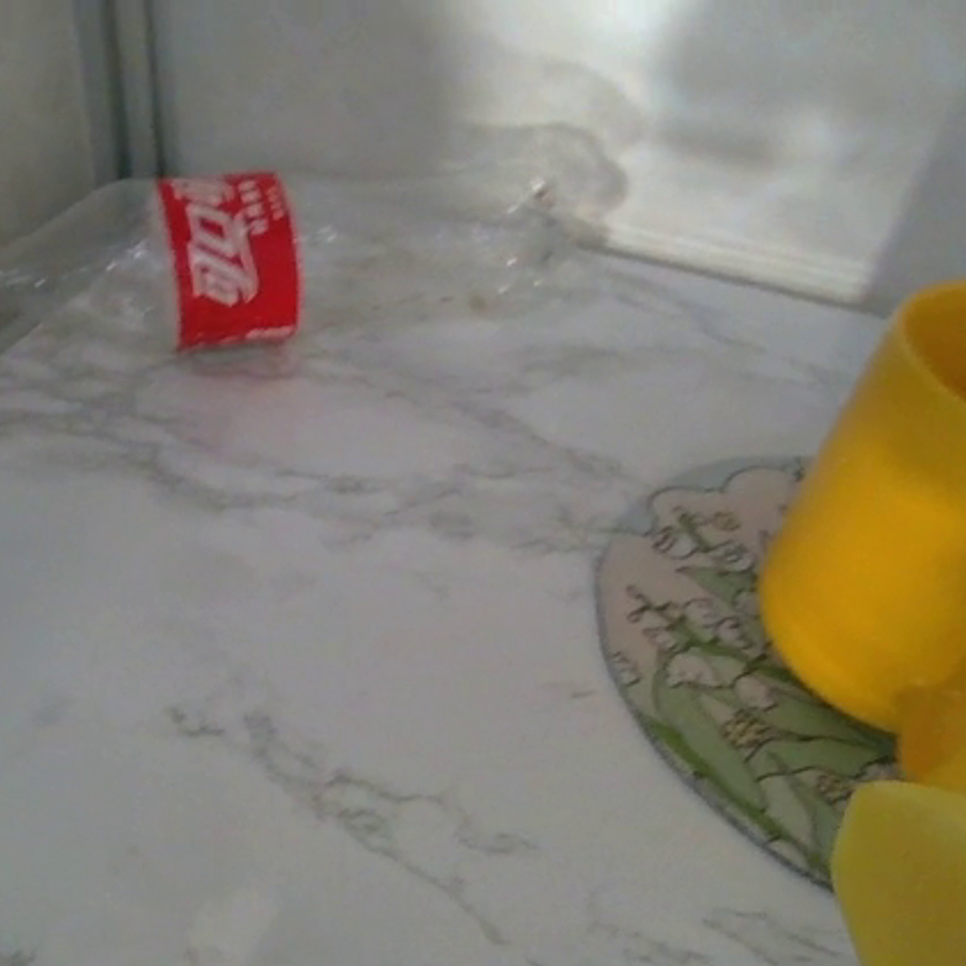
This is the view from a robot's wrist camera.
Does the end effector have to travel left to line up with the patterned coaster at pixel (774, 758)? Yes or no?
no
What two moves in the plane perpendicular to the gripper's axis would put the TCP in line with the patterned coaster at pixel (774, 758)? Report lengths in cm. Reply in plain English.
Move 10.3cm to the right and 9.2cm down.
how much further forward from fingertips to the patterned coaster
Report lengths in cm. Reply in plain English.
Roughly 11.2cm ahead of the tips.
